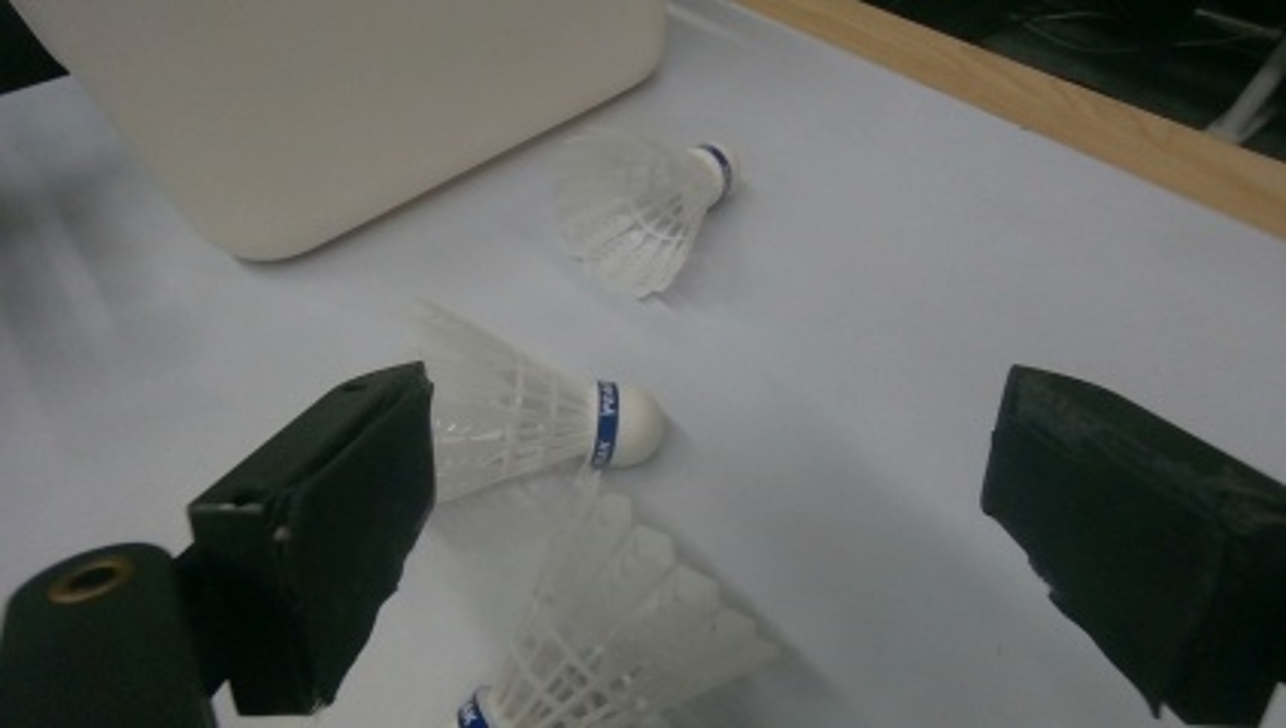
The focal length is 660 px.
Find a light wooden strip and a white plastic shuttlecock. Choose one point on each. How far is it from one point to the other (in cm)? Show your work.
Light wooden strip: at (1202, 168), depth ≈ 33.1 cm
White plastic shuttlecock: at (635, 192), depth ≈ 27.7 cm
Offset in the image plane ≈ 28.8 cm
Depth offset = 33.1 - 27.7 = 5.4 cm
Distance = √(offset in the image plane² + depth offset²) = √(28.8² + 5.4²) = 29.3 cm
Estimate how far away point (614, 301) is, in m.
0.258
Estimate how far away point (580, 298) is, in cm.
25.9
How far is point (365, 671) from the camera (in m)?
0.176
